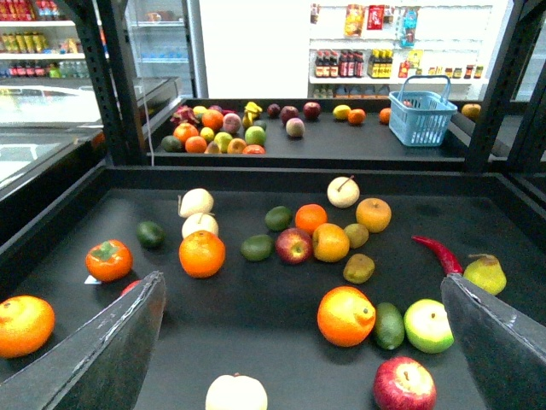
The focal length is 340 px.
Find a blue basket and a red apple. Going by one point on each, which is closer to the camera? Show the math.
Blue basket: at (421, 115), depth ≈ 136.8 cm
Red apple: at (293, 244), depth ≈ 74.3 cm
Comparison: 74.3 < 136.8
Closer to the camera: red apple
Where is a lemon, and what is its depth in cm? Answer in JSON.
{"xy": [330, 241], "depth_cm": 74.4}
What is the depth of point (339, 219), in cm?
93.8
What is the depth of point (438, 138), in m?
1.426
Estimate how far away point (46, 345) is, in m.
0.594
